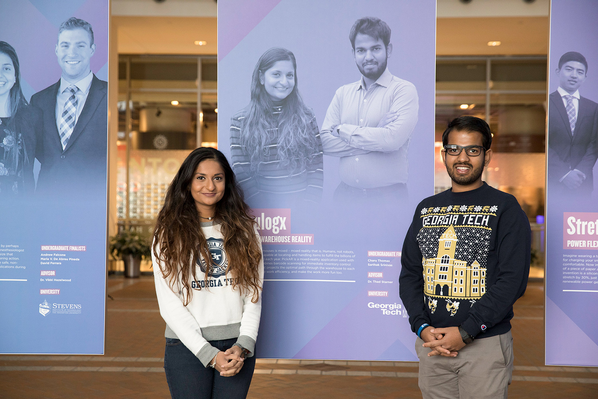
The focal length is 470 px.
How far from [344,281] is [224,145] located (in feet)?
3.69

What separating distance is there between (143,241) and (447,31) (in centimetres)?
757

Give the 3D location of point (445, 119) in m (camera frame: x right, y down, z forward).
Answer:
(3.31, -1.81, 10.54)

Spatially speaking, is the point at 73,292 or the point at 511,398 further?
the point at 511,398

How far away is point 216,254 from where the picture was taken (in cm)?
227

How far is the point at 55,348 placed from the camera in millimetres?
2990

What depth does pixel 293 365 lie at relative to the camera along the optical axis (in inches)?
193

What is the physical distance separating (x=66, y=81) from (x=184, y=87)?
8.13m

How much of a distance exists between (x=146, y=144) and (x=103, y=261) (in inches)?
330

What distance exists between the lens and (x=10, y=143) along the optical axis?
3.01 metres

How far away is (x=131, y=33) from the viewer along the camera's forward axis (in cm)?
923

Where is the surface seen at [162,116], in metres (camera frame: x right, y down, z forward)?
(-3.18, -1.92, 10.81)

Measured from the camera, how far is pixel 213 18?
8.32m

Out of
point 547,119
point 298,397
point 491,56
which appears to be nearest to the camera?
point 547,119

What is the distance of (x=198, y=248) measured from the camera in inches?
87.0

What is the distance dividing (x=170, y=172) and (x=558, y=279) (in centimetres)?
931

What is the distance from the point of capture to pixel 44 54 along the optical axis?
301cm

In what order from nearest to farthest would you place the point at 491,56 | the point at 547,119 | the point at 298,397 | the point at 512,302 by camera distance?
the point at 512,302 → the point at 547,119 → the point at 298,397 → the point at 491,56

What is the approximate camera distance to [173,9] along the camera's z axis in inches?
319

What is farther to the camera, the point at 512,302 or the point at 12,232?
the point at 12,232

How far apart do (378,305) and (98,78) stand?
2302mm

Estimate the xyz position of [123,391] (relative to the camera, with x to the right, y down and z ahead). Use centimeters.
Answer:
(-155, 170, 412)

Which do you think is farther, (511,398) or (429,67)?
(511,398)
